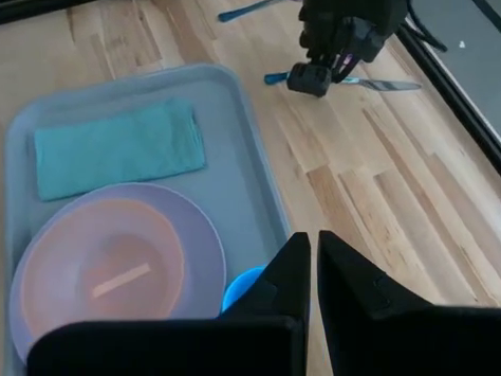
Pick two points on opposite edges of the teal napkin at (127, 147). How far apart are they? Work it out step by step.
Real size ≈ 23.9 cm
Endpoints: (36, 168), (199, 131)
Size in pixels = sqrt((199 - 36)^2 + (168 - 131)^2) = 167 px
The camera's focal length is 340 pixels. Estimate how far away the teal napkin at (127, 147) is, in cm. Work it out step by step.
Distance = focal length * real size / size in pixels = 340 * 23.9 / 167 = 48.7 cm
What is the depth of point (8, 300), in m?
0.406
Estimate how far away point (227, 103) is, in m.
0.547
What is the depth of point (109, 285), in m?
0.431
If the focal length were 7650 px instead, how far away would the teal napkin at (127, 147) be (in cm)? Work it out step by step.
Distance = focal length * real size / size in pixels = 7650 * 23.9 / 167 = 1094.8 cm
